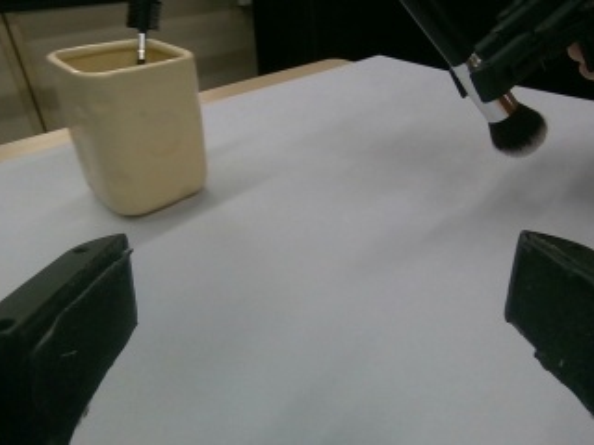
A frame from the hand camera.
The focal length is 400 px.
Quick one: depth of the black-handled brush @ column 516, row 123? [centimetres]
25.5
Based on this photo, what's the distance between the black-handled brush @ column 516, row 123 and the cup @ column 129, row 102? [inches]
9.7
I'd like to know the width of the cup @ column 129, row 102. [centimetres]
9.4
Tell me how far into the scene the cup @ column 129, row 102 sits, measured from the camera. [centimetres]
25.4
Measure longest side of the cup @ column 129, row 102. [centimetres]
13.5
